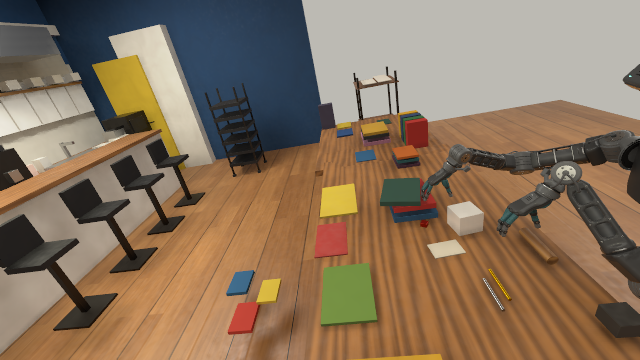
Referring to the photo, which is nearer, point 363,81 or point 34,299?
point 34,299

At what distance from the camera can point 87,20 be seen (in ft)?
15.779

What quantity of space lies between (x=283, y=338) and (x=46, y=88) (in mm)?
5391

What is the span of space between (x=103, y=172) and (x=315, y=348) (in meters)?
3.643

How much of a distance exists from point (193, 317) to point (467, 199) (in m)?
2.145

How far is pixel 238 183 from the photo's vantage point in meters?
4.467

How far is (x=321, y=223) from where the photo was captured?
5.188ft

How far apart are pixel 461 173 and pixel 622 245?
107.0 centimetres

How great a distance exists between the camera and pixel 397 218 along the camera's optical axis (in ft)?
4.733

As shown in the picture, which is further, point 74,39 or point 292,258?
point 74,39

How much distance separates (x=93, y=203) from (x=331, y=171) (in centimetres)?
246.2

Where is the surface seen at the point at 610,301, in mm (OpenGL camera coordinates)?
(917, -384, -887)

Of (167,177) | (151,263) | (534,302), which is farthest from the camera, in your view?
(167,177)

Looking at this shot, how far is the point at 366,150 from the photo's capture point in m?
2.433

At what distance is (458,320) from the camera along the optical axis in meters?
0.926

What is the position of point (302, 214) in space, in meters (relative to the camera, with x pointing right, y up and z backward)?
(-0.203, -0.400, -3.261)

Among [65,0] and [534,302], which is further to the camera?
[65,0]

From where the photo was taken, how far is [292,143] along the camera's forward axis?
5595 millimetres

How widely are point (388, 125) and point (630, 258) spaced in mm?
2385

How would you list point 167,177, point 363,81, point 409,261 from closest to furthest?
point 409,261 < point 363,81 < point 167,177

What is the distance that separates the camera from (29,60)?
407.2 cm

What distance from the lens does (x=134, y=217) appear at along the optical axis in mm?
3759

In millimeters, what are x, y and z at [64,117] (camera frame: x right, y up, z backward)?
(-4282, 1047, -4709)
